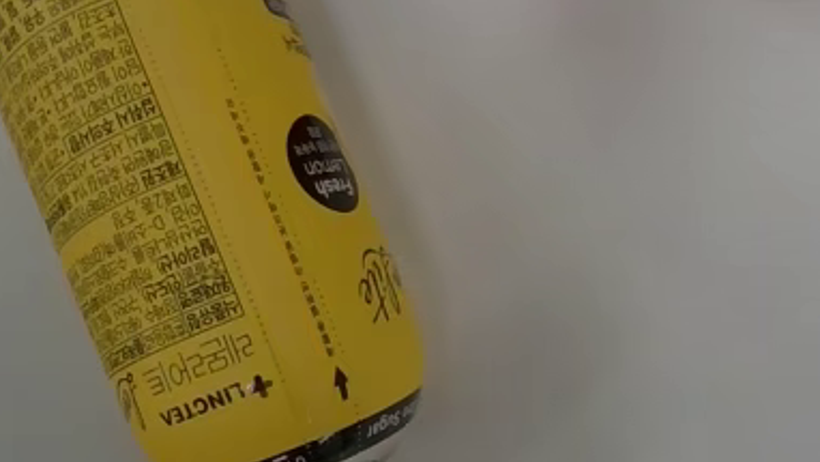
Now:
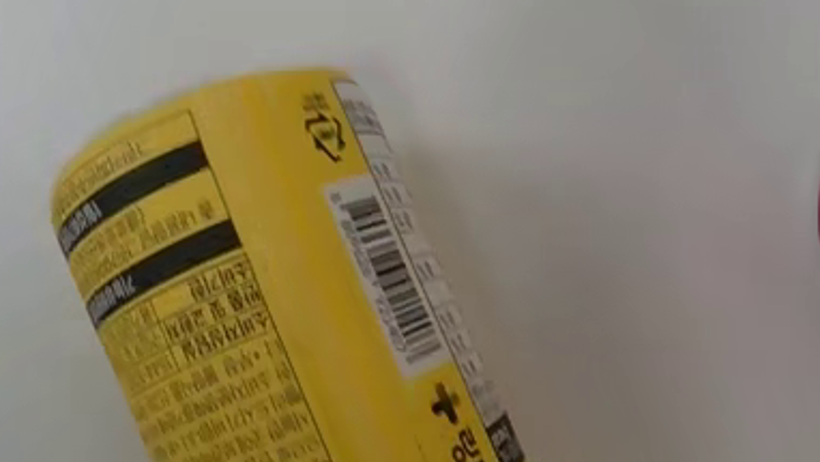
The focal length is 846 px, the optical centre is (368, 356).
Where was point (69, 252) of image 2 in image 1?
out of view
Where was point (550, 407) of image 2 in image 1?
[340, 25]
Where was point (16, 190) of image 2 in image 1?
out of view
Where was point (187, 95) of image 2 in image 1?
out of view
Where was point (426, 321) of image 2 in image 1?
out of view
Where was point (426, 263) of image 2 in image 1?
out of view
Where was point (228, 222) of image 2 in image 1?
out of view
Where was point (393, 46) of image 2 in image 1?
out of view
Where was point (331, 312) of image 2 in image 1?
out of view
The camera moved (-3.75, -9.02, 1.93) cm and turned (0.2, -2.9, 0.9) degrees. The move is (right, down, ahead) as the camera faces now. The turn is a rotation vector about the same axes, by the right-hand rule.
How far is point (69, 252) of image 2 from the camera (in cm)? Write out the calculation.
Match in image 1: out of view, so can't triangulate
Depth ≈ 14.4 cm
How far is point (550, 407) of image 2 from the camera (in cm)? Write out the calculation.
Match in image 1: (340, 25)
Lens distortion: small
Without the rotation = (340, 25) rotated by (-0.2, 2.9, -0.9) degrees = (378, 29)
Parallax in y = 29 - 407 = -378 px
Pixels from centre = 29 - 356 = -327 px
Depth = (focal length · move down - pixels from centre · move ahead) / parallax = (846 · (-9.02) - (-327) · 1.93) / (-378) = (-7630.92 - (-631.11)) / (-378) = -6999.81 / (-378) = 18.5 cm
